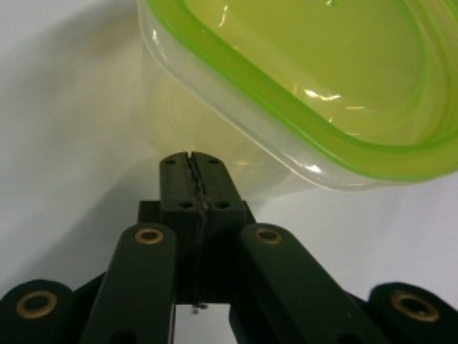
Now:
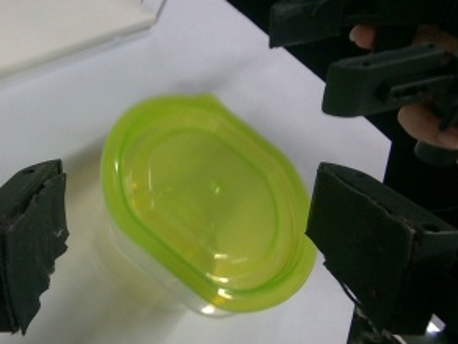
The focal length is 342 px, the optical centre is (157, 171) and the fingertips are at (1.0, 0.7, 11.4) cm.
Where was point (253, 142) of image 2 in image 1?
out of view
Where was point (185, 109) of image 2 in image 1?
out of view
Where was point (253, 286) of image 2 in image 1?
[402, 144]
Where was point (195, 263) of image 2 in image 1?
[305, 100]
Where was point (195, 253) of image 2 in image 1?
[300, 89]
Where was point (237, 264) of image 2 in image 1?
[370, 114]
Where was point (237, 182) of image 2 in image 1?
out of view
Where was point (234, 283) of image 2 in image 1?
[371, 138]
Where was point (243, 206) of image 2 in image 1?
[368, 30]
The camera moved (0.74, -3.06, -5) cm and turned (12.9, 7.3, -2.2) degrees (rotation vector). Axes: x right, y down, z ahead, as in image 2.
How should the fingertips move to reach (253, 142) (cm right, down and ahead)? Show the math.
Same point in image 1: out of view, so can't triangulate
Depth by eye ≈ 17.8 cm
Right of the camera = (x − centre x) × depth / focal length = (253 − 157) × 17.8 / 342 = 5.0 cm
Down from the camera = (y − centre y) × depth / focal length = (142 − 171) × 17.8 / 342 = -1.5 cm
Offset = (right, down, depth) − fingertips = (5.0, -1.5, 17.8) − (1.0, 0.7, 11.4) = (4.0, -2.2, 6.4) cm
Between the fingers? no
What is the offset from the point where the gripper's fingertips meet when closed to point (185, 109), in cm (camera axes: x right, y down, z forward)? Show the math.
Same point in image 1: out of view, so can't triangulate
Depth by eye ≈ 17.0 cm
Right of the camera = (x − centre x) × depth / focal length = (185 − 157) × 17.0 / 342 = 1.4 cm
Down from the camera = (y − centre y) × depth / focal length = (109 − 171) × 17.0 / 342 = -3.1 cm
Offset = (right, down, depth) − fingertips = (1.4, -3.1, 17.0) − (1.0, 0.7, 11.4) = (0.4, -3.8, 5.6) cm
Between the fingers? no
